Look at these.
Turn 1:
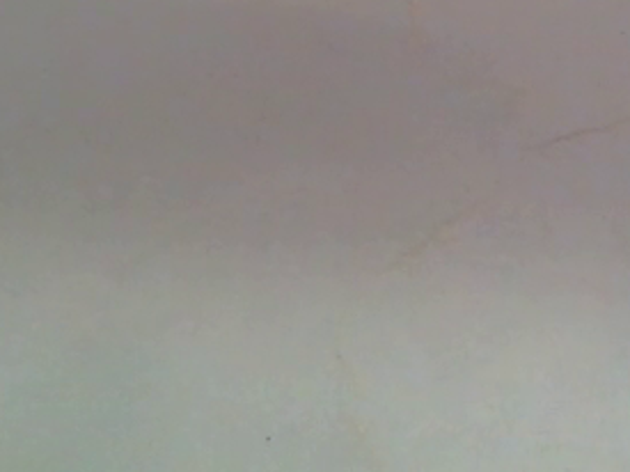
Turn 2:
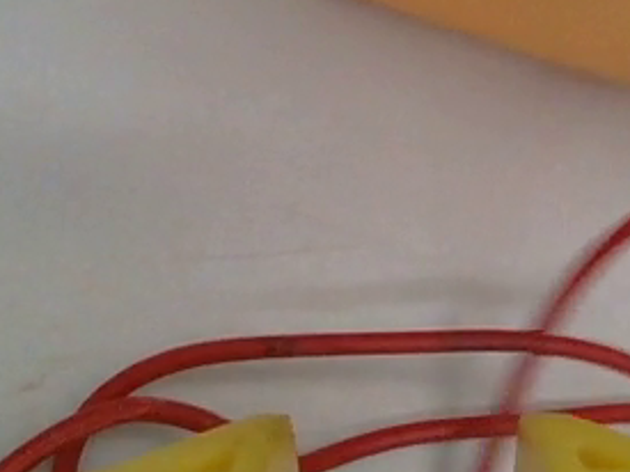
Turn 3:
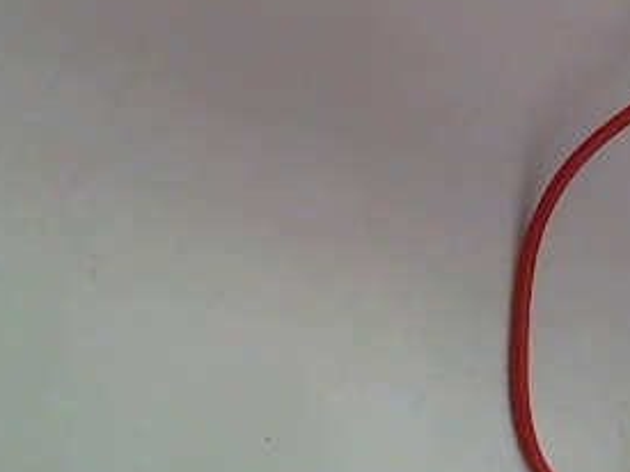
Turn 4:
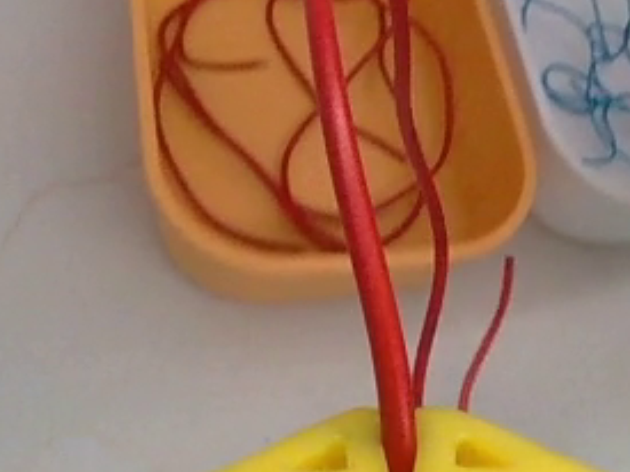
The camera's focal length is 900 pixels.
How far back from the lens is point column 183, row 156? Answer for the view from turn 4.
Its depth is about 41.3 centimetres.
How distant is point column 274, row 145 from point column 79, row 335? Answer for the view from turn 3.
The distance is about 4.7 centimetres.
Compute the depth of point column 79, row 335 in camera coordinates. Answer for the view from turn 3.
About 15.2 centimetres from the camera.
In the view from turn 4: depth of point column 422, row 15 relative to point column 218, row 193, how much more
It's 6.5 centimetres deeper.
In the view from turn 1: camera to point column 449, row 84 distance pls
18.8 centimetres, roughly.
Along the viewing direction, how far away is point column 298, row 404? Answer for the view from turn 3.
Around 16.3 centimetres.
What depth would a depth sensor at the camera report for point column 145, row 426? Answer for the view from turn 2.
It's roughly 12.9 centimetres from the lens.
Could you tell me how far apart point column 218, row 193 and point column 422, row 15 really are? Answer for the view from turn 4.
About 15.6 centimetres, straight-line.
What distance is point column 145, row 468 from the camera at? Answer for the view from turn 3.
I'd say 15.4 centimetres.
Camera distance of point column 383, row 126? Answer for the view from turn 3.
17.4 centimetres from the camera.
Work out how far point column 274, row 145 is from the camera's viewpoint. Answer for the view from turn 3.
Looks like 16.6 centimetres.
